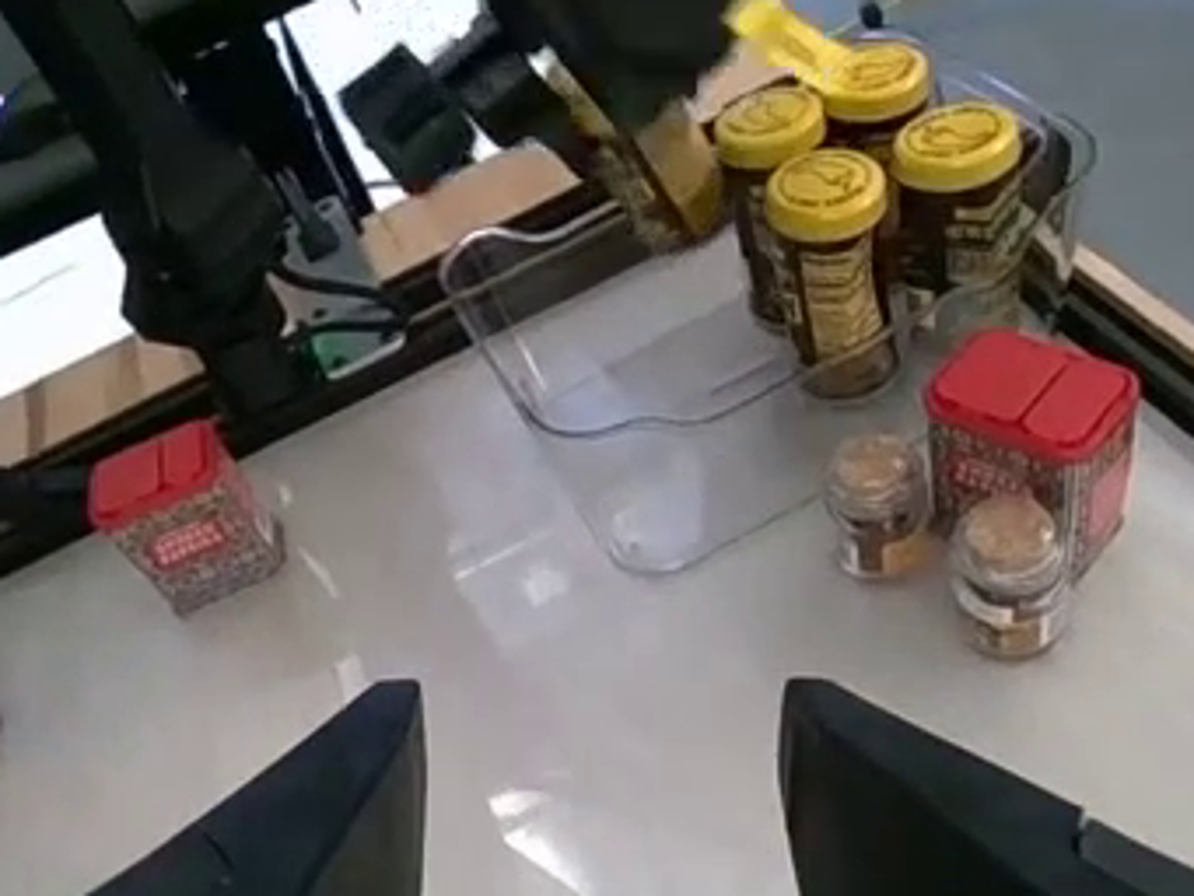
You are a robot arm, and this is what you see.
Getting the yellow jar located at x=772, y=127 to the red square-topped box located at x=1034, y=407 means moving it which way on screen, right or left?
Right.

To bring the yellow jar located at x=772, y=127 over to the red square-topped box located at x=1034, y=407, does the robot need to move it down or up in the image?
Down.

In this photo, would you say the yellow jar located at x=772, y=127 is down or up from the small brown-lidded jar located at x=880, y=491?
Up.

In which direction, left or right, would the small brown-lidded jar located at x=880, y=491 need to slide to be horizontally centred in this wrist-camera image?
Left.

Is the small brown-lidded jar located at x=880, y=491 narrow enough to fit between fingers that open to 6 centimeters?
Yes.

